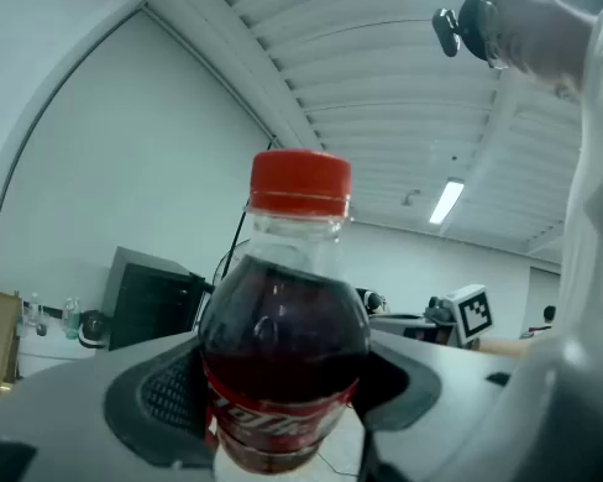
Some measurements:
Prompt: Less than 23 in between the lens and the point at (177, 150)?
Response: no

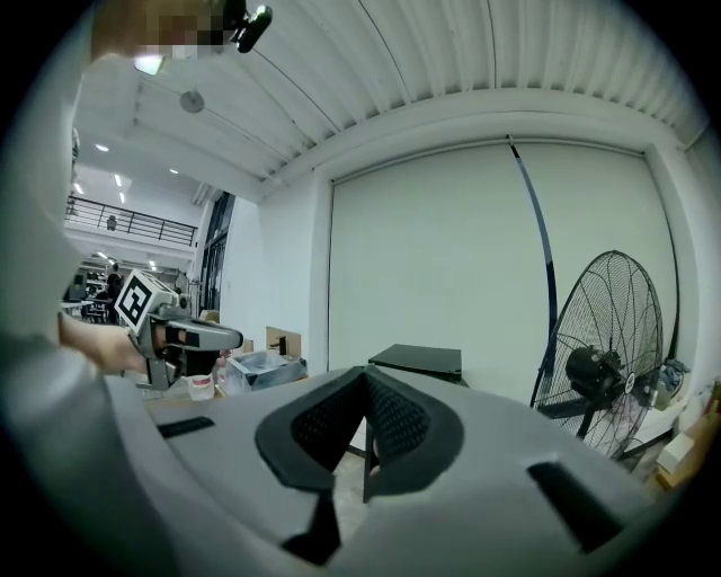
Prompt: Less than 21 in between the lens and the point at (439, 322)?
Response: no

